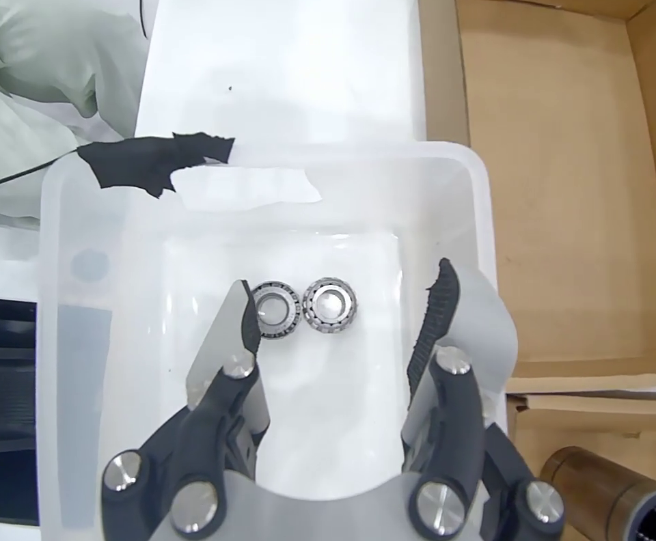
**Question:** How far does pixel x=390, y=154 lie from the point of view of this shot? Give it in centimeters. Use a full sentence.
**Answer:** The range from the camera to pixel x=390, y=154 is 14.7 centimeters.

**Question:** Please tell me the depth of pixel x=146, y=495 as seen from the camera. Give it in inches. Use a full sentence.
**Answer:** Pixel x=146, y=495 sits 2.6 inches from the camera.

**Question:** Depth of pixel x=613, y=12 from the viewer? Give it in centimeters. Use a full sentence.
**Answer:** Pixel x=613, y=12 appears at a camera distance of 26.5 centimeters.

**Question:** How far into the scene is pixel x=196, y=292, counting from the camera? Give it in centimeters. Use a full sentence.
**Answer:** Pixel x=196, y=292 lies at roughly 22.7 centimeters from the camera.

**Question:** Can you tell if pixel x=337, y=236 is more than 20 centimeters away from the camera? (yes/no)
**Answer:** Yes

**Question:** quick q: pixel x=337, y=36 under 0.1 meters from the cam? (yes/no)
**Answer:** No

